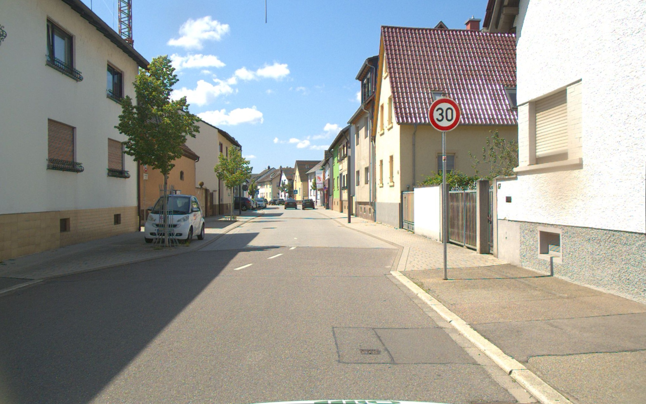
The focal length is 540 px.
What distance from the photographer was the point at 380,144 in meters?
31.9

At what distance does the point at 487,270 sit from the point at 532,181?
74.4 inches

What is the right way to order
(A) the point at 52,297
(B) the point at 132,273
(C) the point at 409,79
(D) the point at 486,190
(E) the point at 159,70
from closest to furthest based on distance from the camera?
(A) the point at 52,297 < (B) the point at 132,273 < (D) the point at 486,190 < (E) the point at 159,70 < (C) the point at 409,79

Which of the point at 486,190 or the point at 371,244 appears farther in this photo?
the point at 371,244

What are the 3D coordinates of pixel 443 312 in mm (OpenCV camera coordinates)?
(1553, 1459, 7288)

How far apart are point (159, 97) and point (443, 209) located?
31.1 feet

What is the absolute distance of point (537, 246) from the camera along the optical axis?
417 inches

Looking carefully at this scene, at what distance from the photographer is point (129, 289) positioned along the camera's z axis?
9.34 metres

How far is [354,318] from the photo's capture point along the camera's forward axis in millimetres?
7021

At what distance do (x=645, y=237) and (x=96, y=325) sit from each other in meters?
7.20

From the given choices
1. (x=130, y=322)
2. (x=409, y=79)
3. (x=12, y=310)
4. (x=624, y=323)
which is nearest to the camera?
(x=624, y=323)

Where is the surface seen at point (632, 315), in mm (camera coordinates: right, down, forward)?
(3679, 1340, 6562)

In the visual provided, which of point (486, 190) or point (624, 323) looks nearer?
point (624, 323)

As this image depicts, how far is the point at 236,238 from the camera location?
2041 cm

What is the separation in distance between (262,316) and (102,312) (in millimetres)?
2263

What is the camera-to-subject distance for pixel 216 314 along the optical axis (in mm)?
7151

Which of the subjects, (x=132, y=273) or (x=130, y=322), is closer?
(x=130, y=322)

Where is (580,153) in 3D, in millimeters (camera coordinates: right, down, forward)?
(4144, -709, 8922)

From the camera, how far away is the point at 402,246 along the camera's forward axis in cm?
1611

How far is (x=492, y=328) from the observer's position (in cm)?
628

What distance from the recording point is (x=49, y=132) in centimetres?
1533

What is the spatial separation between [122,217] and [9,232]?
863cm

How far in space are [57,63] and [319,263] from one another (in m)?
10.2
